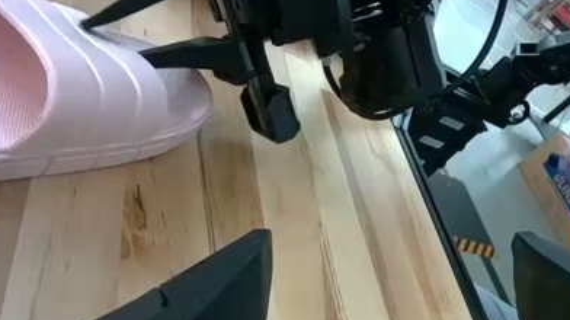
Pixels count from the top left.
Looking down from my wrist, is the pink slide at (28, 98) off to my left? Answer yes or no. Yes.
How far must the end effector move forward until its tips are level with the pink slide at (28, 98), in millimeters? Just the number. 136
